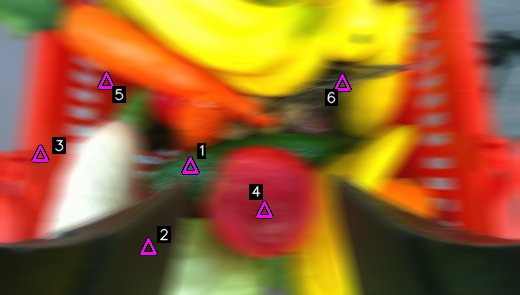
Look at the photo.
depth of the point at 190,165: 217 mm
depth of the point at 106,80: 245 mm
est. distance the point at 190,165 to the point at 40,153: 103 mm
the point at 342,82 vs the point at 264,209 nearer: The point at 264,209
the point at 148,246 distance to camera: 94 mm
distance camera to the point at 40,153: 184 mm
